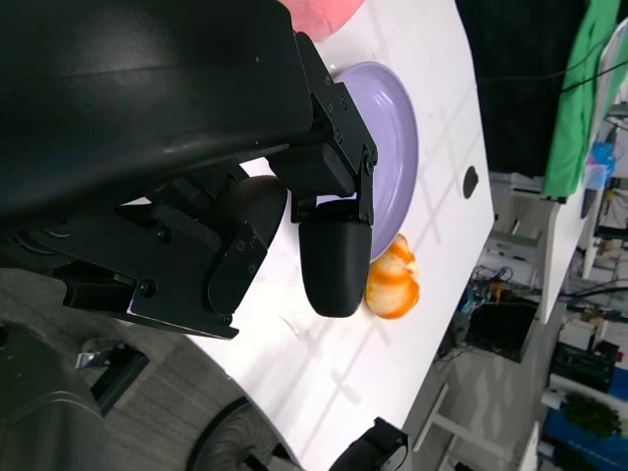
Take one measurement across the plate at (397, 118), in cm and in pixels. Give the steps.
True span ≈ 18.9 cm
Edge pixels: (368, 62), (401, 225)
Span in the image = √((401 - 368)² + (225 - 62)²) = 166 px
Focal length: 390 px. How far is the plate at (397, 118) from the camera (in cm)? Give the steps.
Depth = focal length · true span / span in the image = 390 · 18.9 / 166 = 44.4 cm
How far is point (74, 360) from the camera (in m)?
0.957
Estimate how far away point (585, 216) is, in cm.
144.3
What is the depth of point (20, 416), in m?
0.388
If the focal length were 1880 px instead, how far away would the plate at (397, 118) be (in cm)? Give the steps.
Depth = focal length · true span / span in the image = 1880 · 18.9 / 166 = 214.0 cm
